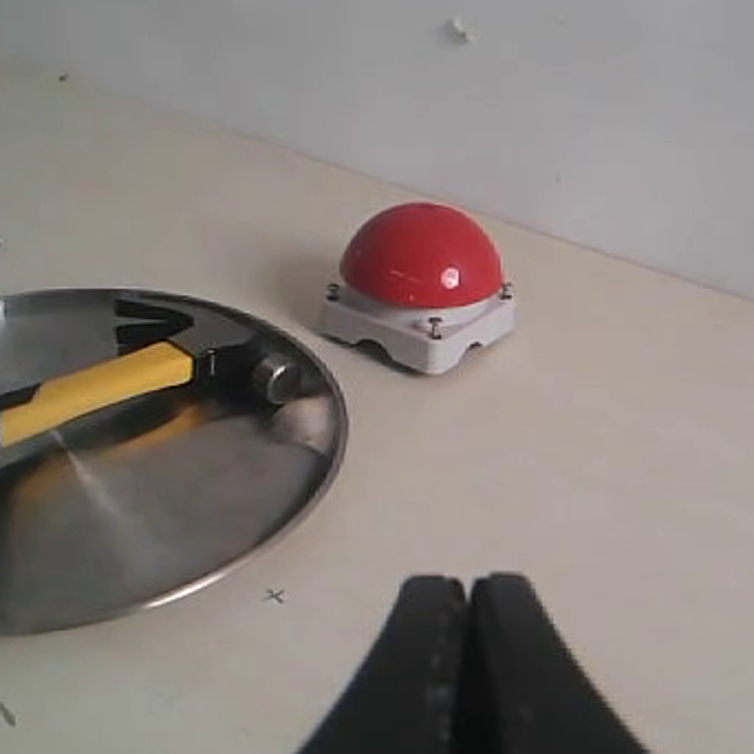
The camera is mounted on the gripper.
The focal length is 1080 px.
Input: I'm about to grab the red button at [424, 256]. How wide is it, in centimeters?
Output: My estimate is 8.5 cm.
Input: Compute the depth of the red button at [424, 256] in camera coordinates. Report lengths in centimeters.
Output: 58.3 cm or so.
